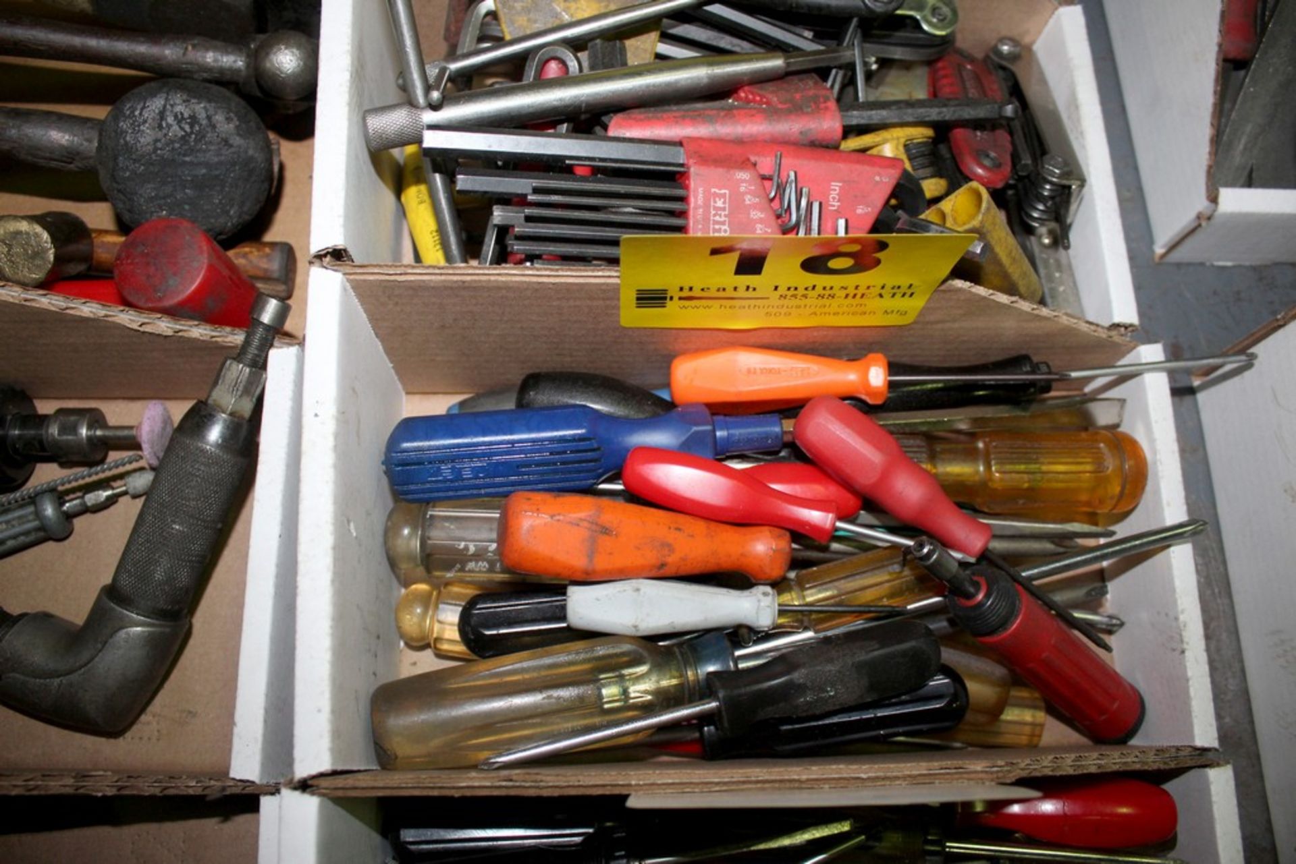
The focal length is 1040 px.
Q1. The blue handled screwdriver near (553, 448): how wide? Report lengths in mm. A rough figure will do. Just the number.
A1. 28

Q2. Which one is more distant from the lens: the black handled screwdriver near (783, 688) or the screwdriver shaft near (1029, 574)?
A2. screwdriver shaft

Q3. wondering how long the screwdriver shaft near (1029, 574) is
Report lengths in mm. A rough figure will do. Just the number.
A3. 182

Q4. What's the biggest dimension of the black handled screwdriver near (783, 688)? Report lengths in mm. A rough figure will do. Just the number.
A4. 155

